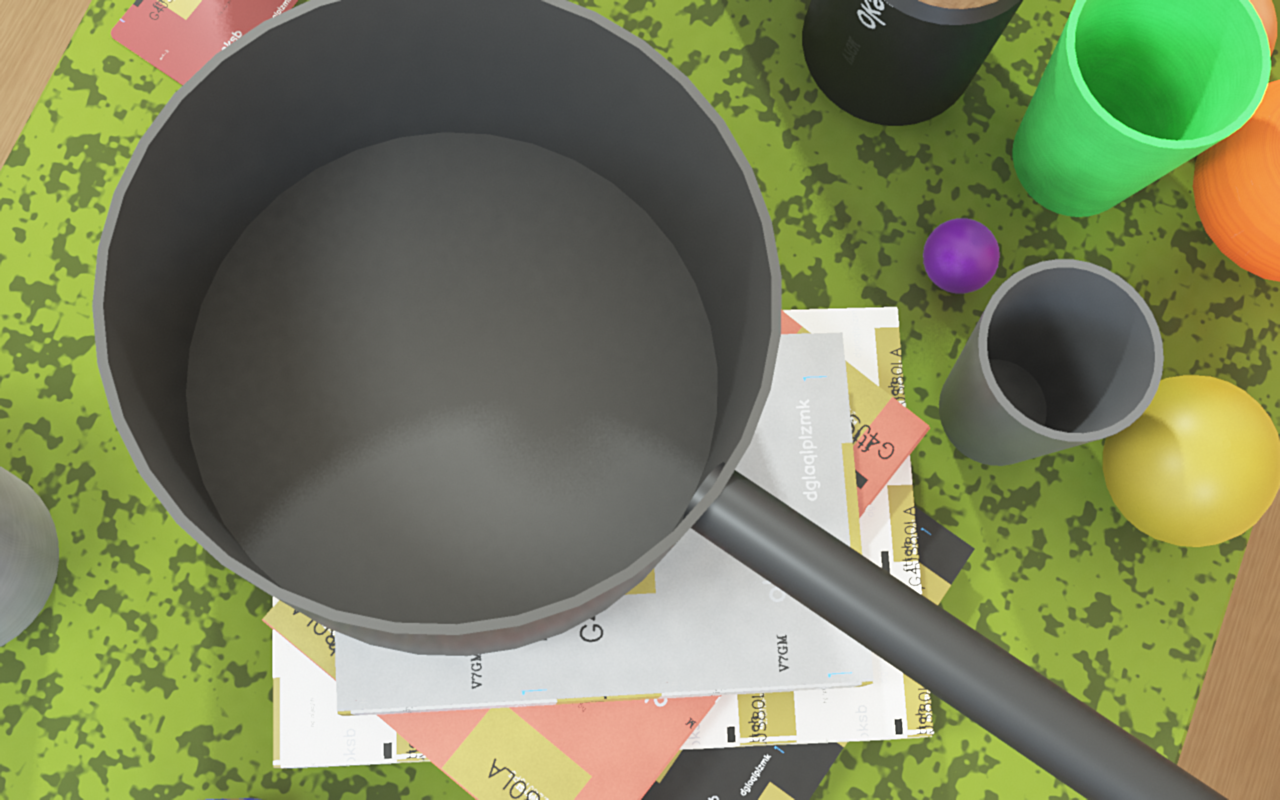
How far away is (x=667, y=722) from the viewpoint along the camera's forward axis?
0.606m

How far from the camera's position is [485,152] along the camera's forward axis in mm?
623

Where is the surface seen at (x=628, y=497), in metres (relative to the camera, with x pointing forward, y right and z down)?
(0.598, -0.004, 0.034)

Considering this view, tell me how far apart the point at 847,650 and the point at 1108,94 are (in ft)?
0.903

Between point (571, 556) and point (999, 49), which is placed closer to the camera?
point (571, 556)

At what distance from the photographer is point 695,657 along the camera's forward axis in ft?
1.940

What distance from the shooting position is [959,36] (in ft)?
2.065

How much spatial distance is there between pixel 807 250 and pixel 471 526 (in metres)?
0.201

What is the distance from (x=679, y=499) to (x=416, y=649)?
4.30 inches

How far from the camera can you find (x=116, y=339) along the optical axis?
49.8 cm

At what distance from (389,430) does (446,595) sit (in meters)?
0.062

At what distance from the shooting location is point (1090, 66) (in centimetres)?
69.5

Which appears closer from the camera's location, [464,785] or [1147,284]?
[464,785]

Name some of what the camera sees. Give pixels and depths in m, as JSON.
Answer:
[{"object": "pot", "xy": [489, 349], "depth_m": 0.607}]

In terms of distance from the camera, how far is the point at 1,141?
137.0 centimetres

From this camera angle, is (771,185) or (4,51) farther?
(4,51)

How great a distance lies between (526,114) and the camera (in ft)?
1.973

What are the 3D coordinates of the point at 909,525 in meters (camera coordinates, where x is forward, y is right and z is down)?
(0.640, 0.102, 0.047)
